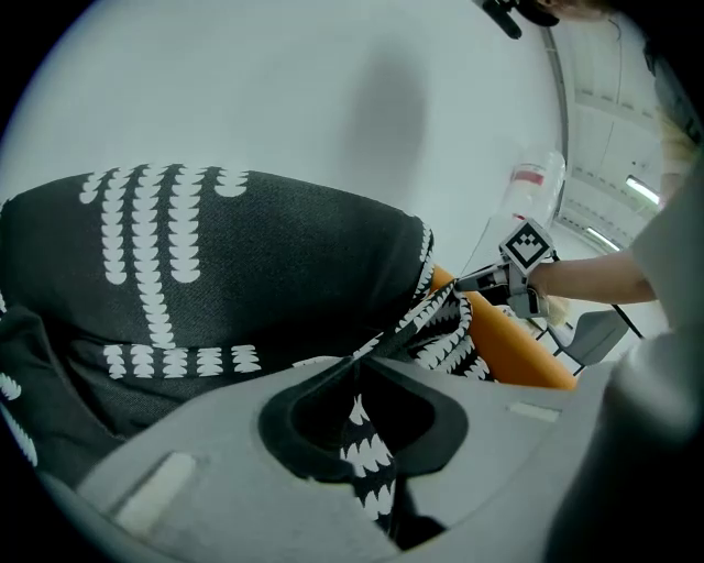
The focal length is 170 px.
Which of point x=450, y=266 and point x=287, y=139 is at the front, depth-wise?
Answer: point x=287, y=139
depth of point x=337, y=187
Use cm. Round it. Just the number.
Answer: 32
Point x=290, y=176 further away than point x=396, y=277? (Y/N)
Answer: N
What's the as-the-crow-flies distance from point x=290, y=176 to point x=337, y=187, in cm? Round it. Just the number.
Answer: 10
Give the depth of point x=217, y=277 relative to the camera. Use cm. Round it. Just the number.
Answer: 21
Compute the norm of the vector from point x=287, y=139 to point x=396, y=277. Use cm. Round it. Just the number.
Answer: 37
does point x=309, y=228 exceed 15 centimeters in distance from the camera
(Y/N)
Answer: Y
